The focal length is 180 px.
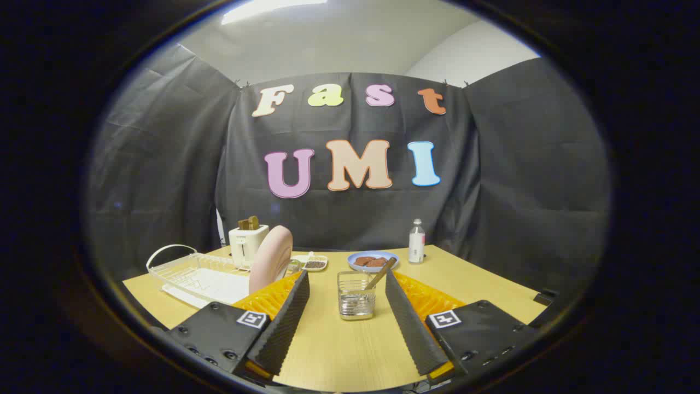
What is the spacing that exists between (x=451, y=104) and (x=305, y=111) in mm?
1060

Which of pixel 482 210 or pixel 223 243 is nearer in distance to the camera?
pixel 223 243

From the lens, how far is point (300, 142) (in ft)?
3.154

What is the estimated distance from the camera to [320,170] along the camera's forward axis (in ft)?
3.271

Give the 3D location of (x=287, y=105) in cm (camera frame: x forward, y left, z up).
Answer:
(92.7, 42.7, 72.6)

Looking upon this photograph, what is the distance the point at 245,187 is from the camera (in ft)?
2.952

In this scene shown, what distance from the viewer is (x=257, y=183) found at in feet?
3.040

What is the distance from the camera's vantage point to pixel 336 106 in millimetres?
975

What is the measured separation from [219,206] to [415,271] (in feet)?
3.576

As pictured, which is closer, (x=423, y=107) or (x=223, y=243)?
(x=223, y=243)

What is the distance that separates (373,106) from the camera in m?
0.998

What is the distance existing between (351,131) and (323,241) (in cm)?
77.7

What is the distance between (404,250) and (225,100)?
1524 millimetres

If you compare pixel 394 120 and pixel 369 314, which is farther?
pixel 394 120

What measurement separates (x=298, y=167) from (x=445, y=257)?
3.090 feet

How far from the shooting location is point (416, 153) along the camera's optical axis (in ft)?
3.401

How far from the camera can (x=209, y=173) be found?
2.488ft

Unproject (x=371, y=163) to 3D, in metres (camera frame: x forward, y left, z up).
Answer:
(1.028, -0.098, 0.278)

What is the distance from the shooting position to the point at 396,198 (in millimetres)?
1044

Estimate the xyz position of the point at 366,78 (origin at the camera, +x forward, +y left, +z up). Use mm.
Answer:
(977, -88, 1040)

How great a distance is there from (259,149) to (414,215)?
104.3 cm
